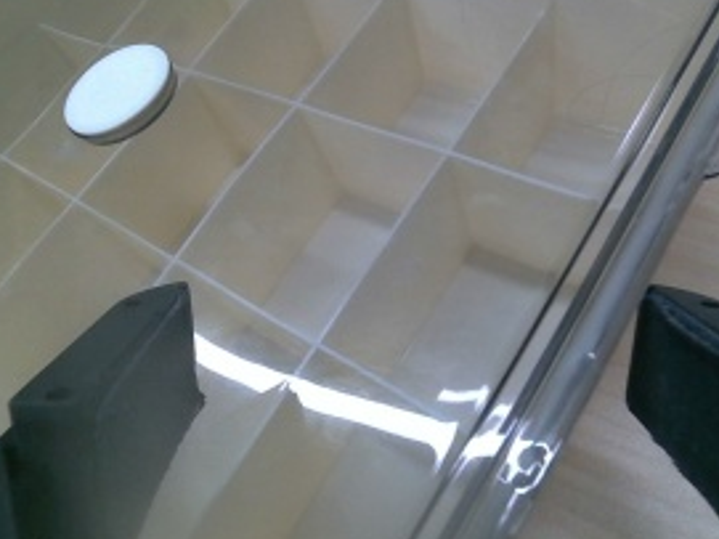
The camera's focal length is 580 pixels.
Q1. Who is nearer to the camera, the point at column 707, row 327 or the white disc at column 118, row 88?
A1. point at column 707, row 327

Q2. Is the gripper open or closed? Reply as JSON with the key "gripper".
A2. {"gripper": "open"}

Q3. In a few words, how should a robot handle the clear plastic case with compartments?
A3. Grip gently and keep it level

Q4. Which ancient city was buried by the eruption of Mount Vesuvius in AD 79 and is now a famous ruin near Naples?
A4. The city was Pompeii.

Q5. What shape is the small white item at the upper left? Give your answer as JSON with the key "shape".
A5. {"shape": "round"}

